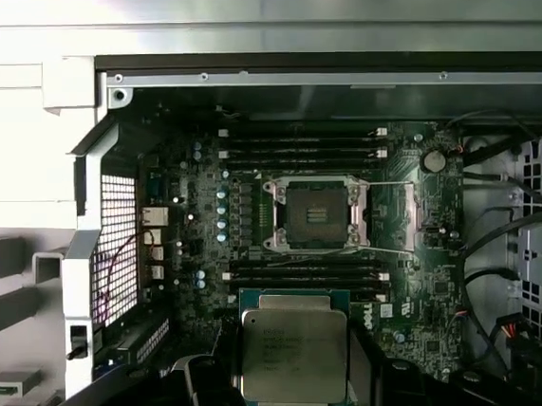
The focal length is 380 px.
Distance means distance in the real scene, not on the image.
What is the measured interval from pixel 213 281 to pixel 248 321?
0.734 feet

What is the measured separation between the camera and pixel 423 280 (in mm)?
365

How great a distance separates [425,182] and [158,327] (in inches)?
11.16

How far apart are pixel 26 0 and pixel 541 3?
52.8cm

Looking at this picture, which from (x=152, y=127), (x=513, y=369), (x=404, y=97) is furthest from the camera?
(x=513, y=369)

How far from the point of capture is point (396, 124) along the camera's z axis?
1.195 ft

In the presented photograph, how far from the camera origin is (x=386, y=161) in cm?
36.4

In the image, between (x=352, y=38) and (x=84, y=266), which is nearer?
(x=84, y=266)

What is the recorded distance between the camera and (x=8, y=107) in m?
0.393

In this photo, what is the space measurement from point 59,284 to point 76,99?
24.8 cm

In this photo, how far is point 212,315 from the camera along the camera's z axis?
0.370 m

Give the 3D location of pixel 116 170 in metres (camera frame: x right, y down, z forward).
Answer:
(-0.120, -0.025, 0.291)

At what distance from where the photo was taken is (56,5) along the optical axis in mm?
389

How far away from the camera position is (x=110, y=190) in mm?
281

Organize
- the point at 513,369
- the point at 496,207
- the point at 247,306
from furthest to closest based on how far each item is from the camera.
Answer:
the point at 496,207
the point at 513,369
the point at 247,306

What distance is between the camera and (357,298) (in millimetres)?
363

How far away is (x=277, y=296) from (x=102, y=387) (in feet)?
0.256

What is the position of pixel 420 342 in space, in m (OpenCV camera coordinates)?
(0.147, 0.138, 0.367)

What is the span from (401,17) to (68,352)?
0.408 m

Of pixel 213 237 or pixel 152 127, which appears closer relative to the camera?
pixel 152 127

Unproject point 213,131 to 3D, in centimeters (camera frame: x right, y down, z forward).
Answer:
(-5.6, -6.9, 36.5)

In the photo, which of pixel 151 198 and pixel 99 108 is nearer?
pixel 99 108

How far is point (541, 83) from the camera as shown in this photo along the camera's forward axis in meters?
0.215
